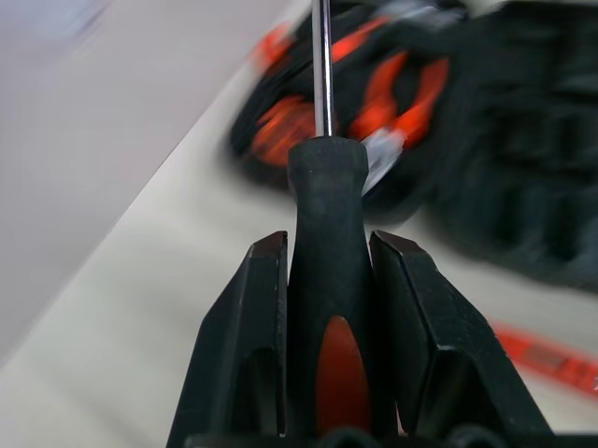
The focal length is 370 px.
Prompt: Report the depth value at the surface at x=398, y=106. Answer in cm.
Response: 25cm

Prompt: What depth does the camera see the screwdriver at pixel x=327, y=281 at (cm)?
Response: 8cm

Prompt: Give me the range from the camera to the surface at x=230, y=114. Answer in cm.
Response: 27cm

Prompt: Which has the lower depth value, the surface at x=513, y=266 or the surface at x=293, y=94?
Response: The surface at x=513, y=266

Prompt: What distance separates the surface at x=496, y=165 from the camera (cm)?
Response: 22cm

